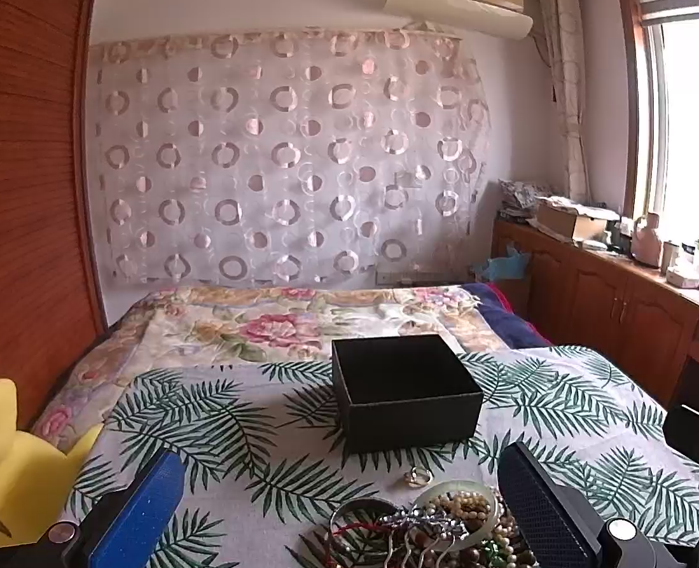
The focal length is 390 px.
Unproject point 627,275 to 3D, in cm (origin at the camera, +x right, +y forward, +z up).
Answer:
(113.0, 130.6, 7.9)

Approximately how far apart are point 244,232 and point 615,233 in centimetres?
199.4

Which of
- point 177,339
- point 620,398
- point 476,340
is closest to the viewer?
point 620,398

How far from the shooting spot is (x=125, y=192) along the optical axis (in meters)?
1.932

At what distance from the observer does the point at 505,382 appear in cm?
45.4

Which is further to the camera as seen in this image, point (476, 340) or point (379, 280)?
point (379, 280)

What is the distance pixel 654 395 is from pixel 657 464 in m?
1.214

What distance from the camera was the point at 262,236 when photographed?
7.096 feet

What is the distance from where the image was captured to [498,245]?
2.294 metres

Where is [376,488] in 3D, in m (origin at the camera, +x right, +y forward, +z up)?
(0.024, 0.294, -0.169)

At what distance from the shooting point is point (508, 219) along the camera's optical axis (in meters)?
2.235

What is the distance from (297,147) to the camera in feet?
6.725

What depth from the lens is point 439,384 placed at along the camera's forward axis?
416 millimetres

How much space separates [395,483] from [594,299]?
159.9cm

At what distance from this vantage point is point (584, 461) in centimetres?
30.9

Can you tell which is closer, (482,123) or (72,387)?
(72,387)

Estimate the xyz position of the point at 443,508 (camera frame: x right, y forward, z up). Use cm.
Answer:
(7.6, 26.6, -17.5)

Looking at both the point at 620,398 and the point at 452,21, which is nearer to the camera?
the point at 620,398

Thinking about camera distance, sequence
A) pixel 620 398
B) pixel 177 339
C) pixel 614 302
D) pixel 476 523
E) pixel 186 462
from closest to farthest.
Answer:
pixel 476 523 < pixel 186 462 < pixel 620 398 < pixel 177 339 < pixel 614 302

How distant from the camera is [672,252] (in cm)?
123.4

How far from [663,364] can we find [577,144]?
1.372 metres

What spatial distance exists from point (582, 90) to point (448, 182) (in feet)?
3.497

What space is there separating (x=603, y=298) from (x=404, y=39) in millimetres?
1731
